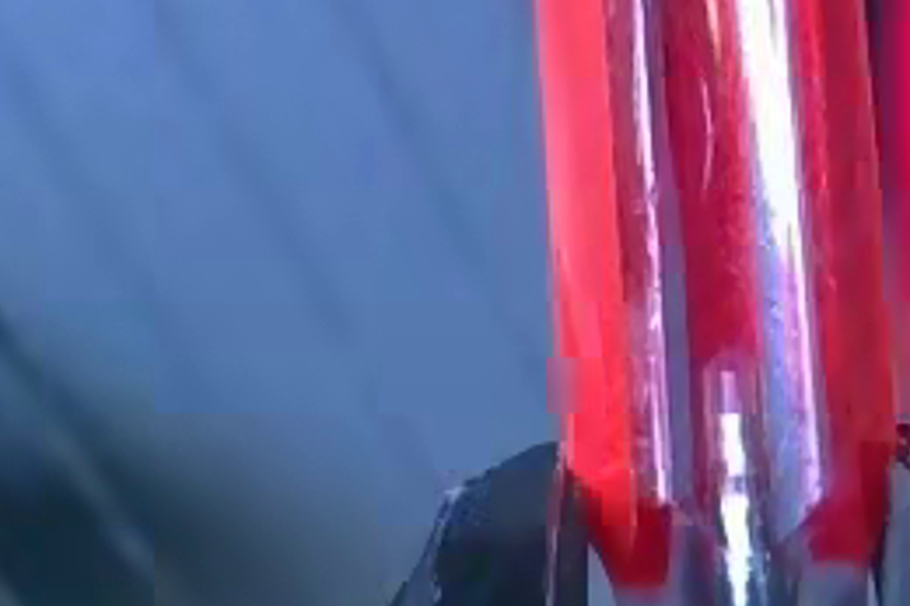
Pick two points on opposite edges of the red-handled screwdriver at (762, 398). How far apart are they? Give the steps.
Actual span ≈ 2.3 cm
Opposite edges: (565, 413), (890, 390)
Span in the image = √((890 − 565)² + (413 − 390)²) = 326 px
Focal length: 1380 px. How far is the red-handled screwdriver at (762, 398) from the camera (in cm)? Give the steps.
Depth = focal length × actual span / span in the image = 1380 × 2.3 / 326 = 9.7 cm
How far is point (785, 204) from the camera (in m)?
0.095
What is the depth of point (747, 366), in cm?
9.3
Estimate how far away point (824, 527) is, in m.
0.094
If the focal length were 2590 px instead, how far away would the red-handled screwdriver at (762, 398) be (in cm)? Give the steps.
Depth = focal length × actual span / span in the image = 2590 × 2.3 / 326 = 18.3 cm
